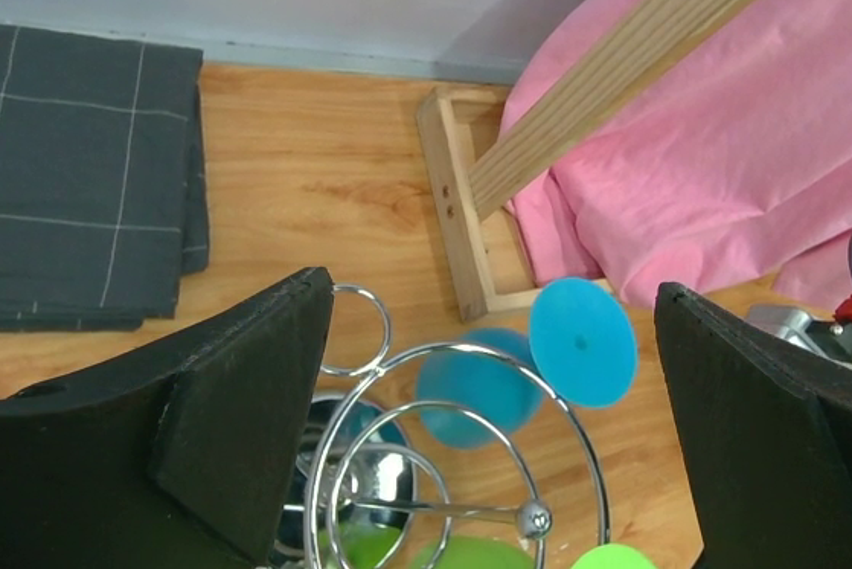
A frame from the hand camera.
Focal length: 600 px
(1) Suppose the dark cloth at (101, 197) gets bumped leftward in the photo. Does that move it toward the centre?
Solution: no
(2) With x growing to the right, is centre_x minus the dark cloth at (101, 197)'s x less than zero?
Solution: no
